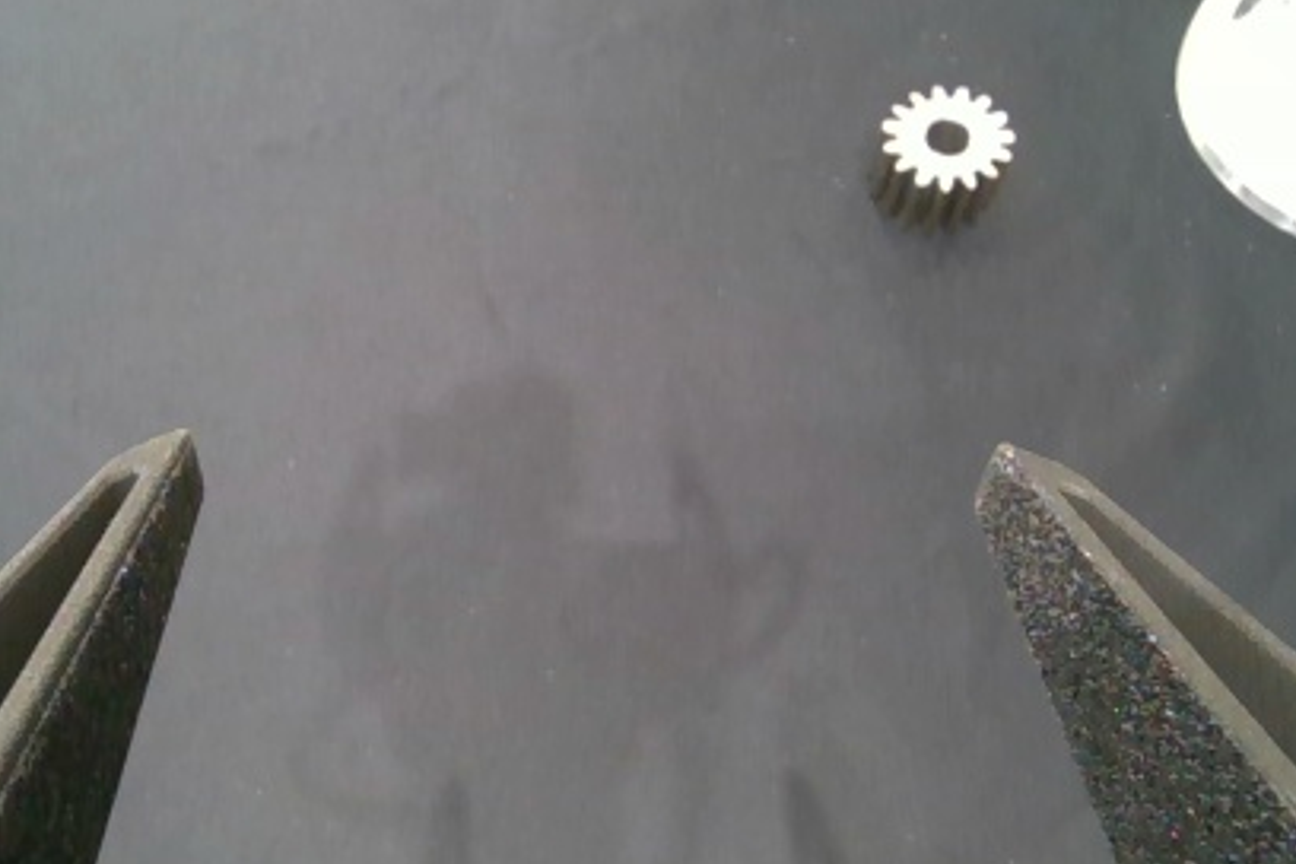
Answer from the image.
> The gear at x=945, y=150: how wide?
Around 39 millimeters
